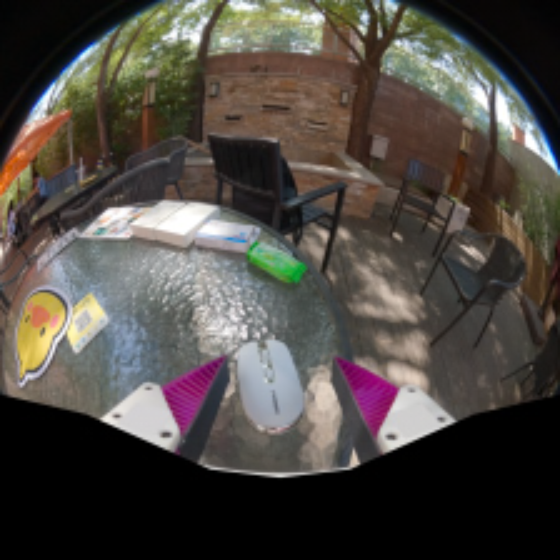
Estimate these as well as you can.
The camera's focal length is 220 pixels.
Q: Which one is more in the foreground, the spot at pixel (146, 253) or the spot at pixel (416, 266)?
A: The spot at pixel (146, 253)
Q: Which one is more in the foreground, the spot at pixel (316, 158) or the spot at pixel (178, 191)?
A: The spot at pixel (178, 191)
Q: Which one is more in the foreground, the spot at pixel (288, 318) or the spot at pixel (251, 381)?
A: The spot at pixel (251, 381)
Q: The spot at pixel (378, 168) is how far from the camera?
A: 3.60 metres
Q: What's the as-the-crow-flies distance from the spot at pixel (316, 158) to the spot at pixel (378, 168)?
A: 1.34 metres
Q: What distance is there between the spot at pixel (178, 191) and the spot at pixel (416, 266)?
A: 2.30 metres
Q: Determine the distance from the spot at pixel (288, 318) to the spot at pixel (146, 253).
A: 0.28 metres
